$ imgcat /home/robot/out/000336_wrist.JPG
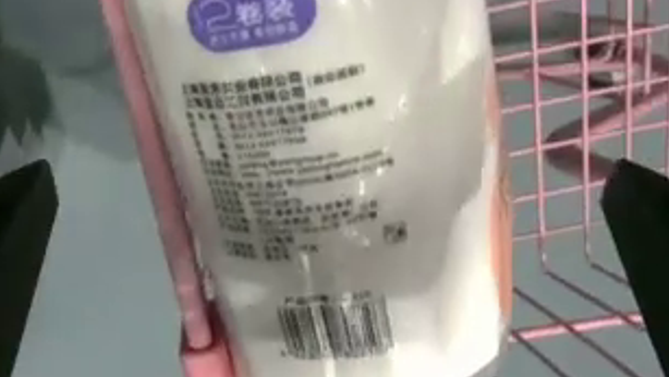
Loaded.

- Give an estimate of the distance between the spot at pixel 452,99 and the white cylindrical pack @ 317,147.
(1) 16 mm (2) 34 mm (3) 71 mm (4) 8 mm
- (2) 34 mm
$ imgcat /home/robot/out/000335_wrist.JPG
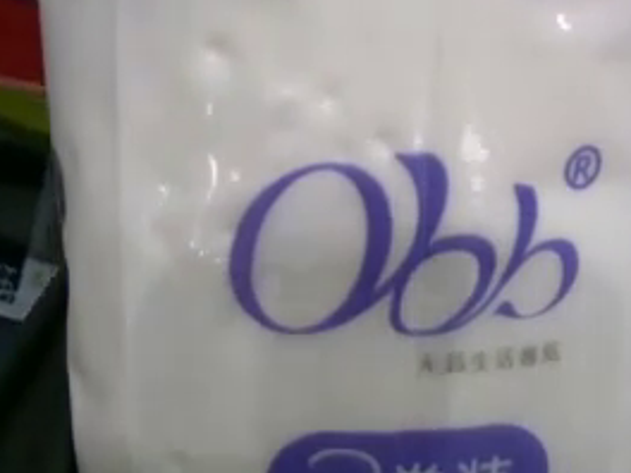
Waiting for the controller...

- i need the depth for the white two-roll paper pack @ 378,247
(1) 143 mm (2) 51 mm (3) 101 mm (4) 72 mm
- (4) 72 mm
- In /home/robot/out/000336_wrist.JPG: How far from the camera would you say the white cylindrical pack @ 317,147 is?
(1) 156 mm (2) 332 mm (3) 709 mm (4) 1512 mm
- (1) 156 mm
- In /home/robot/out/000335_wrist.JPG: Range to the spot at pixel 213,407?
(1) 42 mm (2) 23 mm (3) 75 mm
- (3) 75 mm
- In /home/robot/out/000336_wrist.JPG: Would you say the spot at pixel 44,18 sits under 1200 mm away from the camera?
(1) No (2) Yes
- (2) Yes
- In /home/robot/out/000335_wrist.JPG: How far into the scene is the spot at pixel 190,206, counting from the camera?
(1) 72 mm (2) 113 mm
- (1) 72 mm
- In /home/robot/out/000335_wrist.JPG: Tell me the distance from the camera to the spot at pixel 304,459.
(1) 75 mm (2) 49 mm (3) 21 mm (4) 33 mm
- (1) 75 mm
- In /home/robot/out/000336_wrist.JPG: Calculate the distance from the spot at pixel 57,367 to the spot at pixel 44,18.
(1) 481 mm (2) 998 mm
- (1) 481 mm
